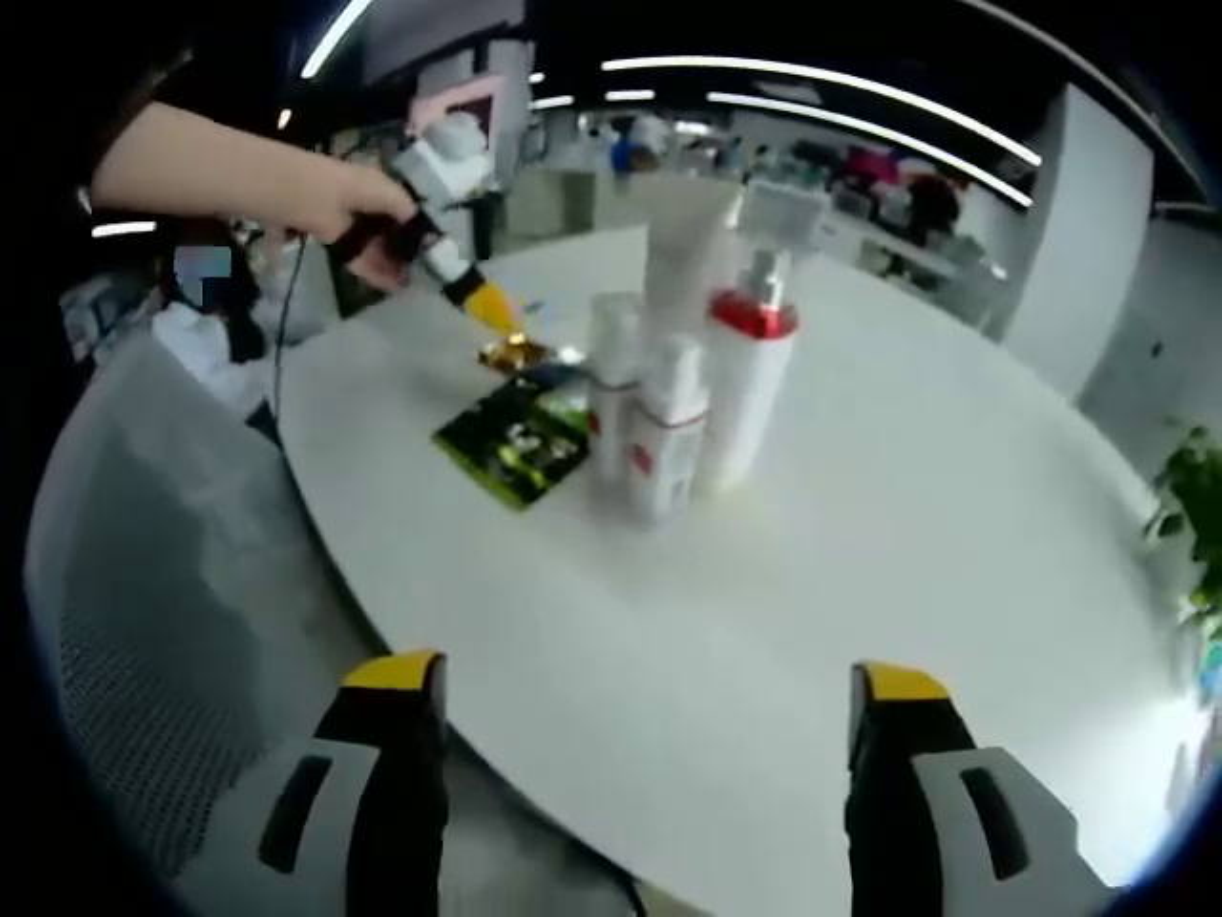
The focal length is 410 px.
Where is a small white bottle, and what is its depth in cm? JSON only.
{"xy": [673, 400], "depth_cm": 17.9}
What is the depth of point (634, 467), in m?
0.216
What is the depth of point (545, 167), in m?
2.590
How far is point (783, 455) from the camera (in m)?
0.298
